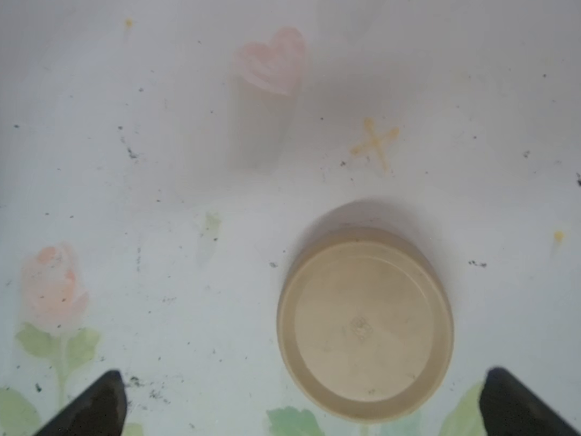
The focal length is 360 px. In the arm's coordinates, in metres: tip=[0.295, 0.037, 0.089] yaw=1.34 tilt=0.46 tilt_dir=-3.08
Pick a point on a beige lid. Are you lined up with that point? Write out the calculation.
Beige lid: at (364, 315)
Spot straight below the gripper: (329, 285)
Offset right in the image ≈ 0.017 m
Offset up in the image ≈ -0.014 m
Image right, in the arm's axes = (cos(yaw), sin(yaw)) = (cos(1.34), sin(1.34)) = (0.229, 0.973)
Image up, in the arm's axes = (-sin(yaw), cos(yaw)) = (-0.973, 0.229)
Move = offset right × image right + offset up × image up = 0.017 × (0.229, 0.973) + (-0.014) × (-0.973, 0.229) = (0.018, 0.013) m
New position = tip + move = (0.295, 0.037) + (0.018, 0.013) = (0.313, 0.050) m
Distance to move = √(0.018² + 0.013²) = 0.022 m
Lined up (within 0.02 m)? 0.022 ≥ 0.02, so no
